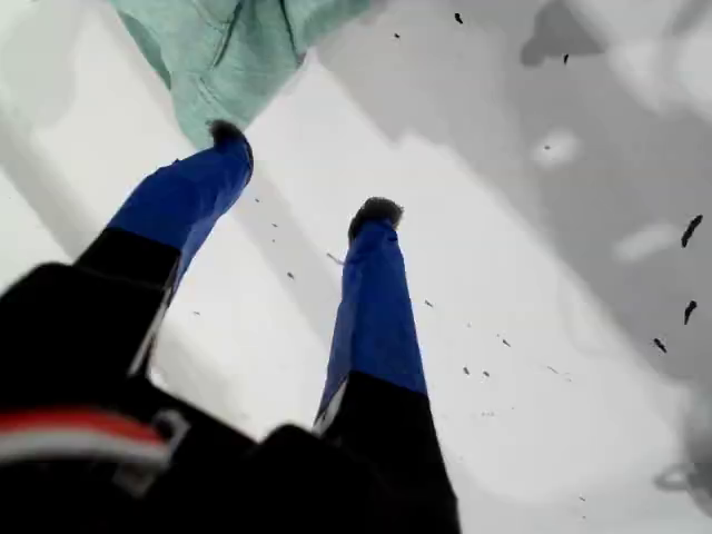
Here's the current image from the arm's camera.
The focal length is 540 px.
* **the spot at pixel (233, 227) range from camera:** 28.5 cm
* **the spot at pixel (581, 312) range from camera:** 20.9 cm
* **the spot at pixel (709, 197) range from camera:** 16.4 cm
